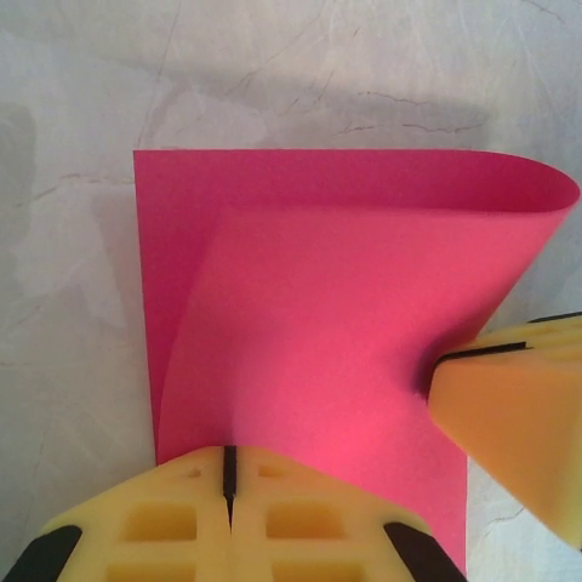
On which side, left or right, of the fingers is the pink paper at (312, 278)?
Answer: Right
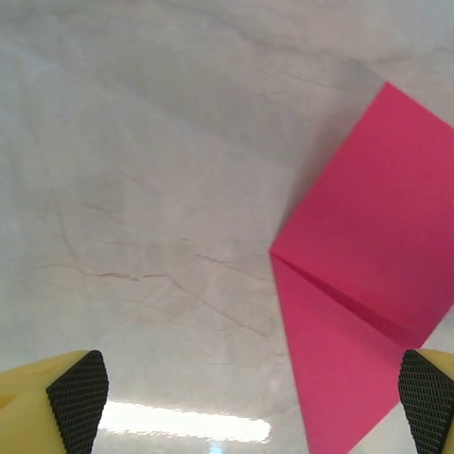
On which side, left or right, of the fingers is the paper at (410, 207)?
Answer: Right
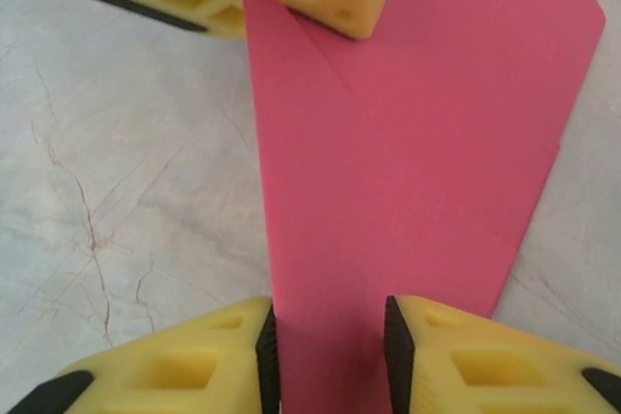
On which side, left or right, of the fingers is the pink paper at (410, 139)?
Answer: Right
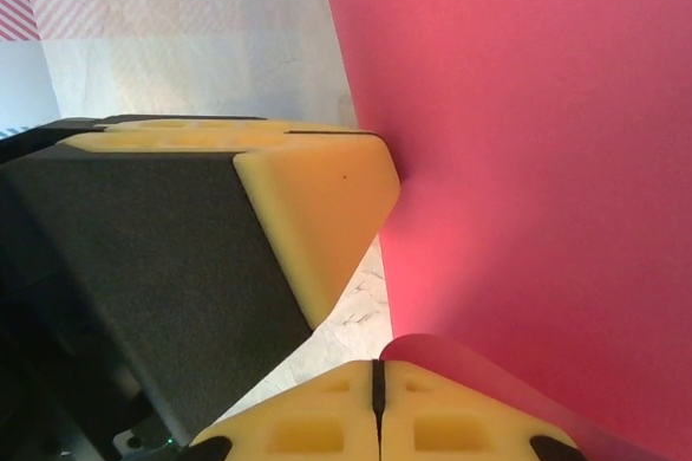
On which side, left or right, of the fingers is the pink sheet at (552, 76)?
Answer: Right
